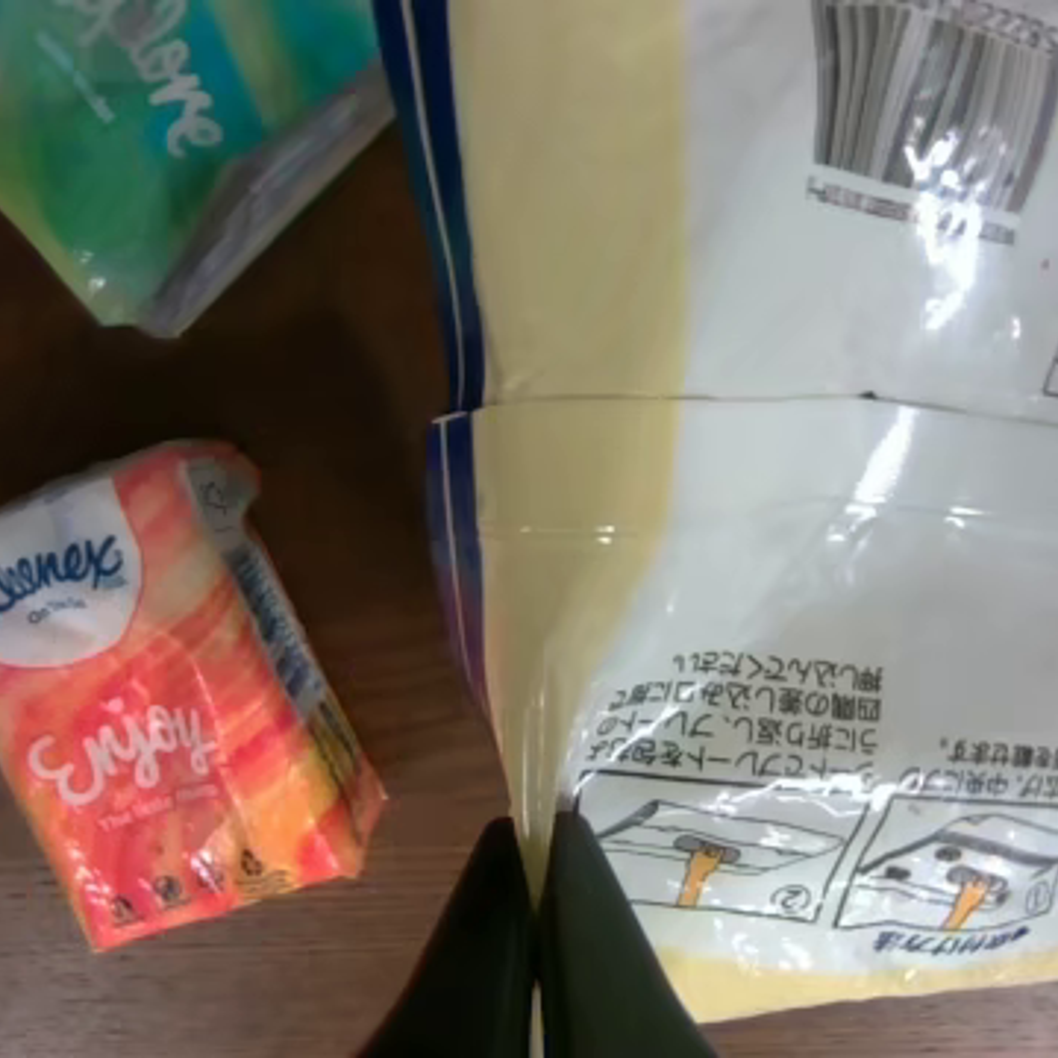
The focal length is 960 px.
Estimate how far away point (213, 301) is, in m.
0.163
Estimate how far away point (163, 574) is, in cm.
14.0
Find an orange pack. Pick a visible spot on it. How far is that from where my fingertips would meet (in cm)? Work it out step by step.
Where the fingertips would meet: pixel (539, 867), depth ≈ 9.5 cm
Orange pack: pixel (104, 603), depth ≈ 14.1 cm
Ahead = object depth - fingertip depth = 14.1 - 9.5 = 4.6 cm
Right of the fingertips ≈ -6.5 cm
Down from the fingertips ≈ -2.3 cm
Distance = sqrt(ahead^2 + right^2 + down^2) = sqrt(4.6^2 + (-6.5)^2 + (-2.3)^2) = 8.3 cm
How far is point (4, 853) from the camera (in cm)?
18.4
